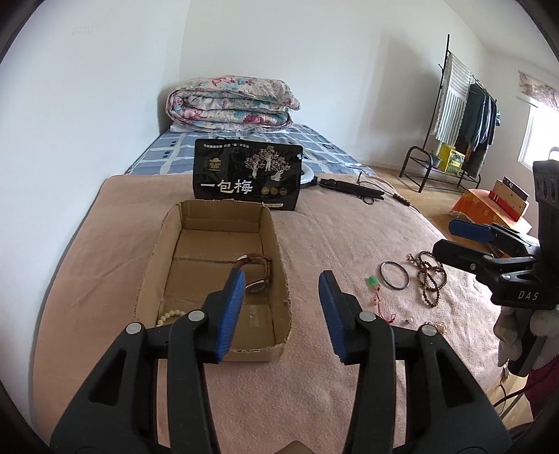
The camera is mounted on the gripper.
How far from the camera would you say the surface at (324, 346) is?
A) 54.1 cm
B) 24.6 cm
B
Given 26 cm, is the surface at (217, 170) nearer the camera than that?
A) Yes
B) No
B
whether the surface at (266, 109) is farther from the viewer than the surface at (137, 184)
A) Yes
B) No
A
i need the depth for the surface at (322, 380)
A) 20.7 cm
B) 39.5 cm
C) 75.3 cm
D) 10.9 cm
A
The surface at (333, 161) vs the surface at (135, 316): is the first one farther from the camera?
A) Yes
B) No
A
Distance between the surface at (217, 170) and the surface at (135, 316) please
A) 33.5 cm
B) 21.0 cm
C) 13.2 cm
A
